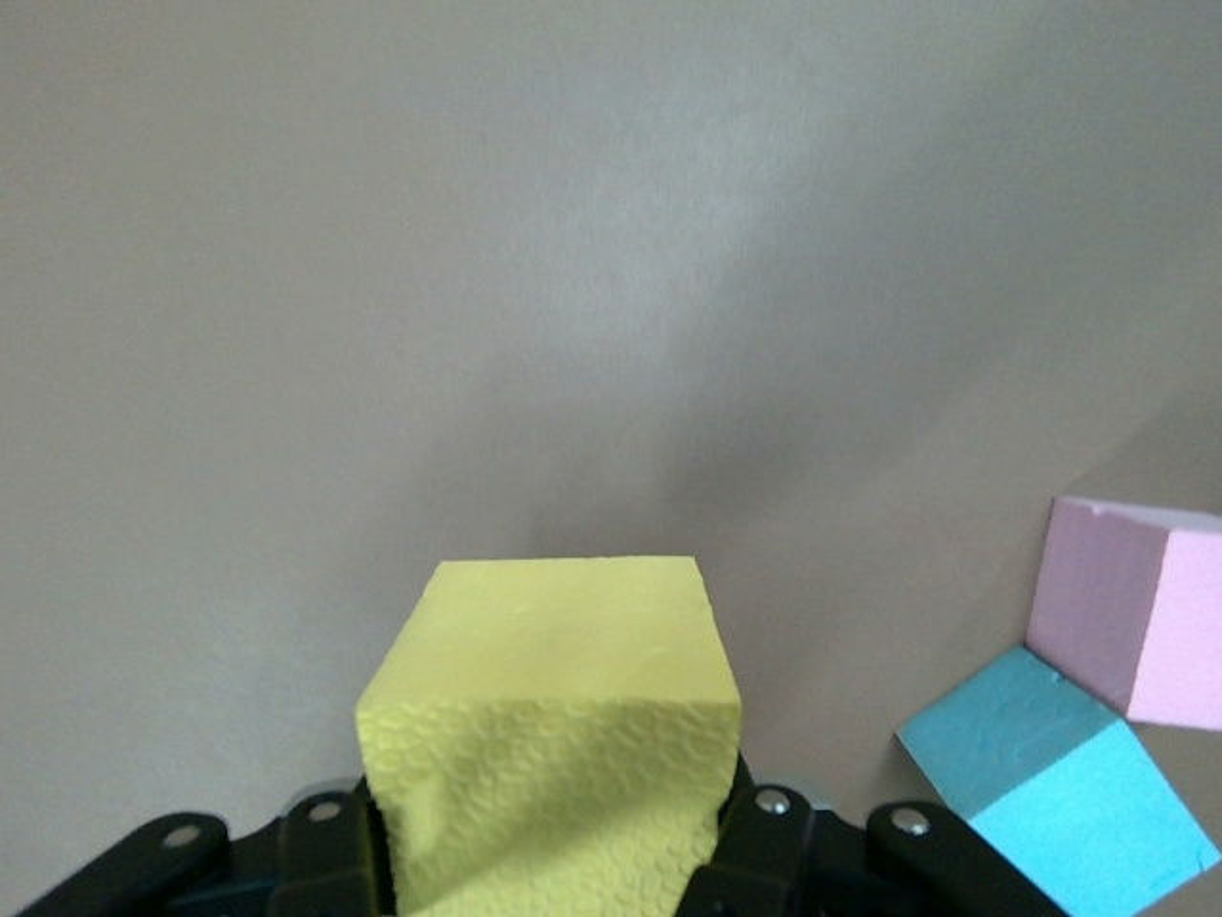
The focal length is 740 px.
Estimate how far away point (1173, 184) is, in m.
0.259
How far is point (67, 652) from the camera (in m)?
0.286
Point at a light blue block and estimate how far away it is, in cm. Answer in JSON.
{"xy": [1037, 765], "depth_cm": 23.2}
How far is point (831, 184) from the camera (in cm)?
26.0
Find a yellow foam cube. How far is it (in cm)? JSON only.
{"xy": [548, 715], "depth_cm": 11.2}
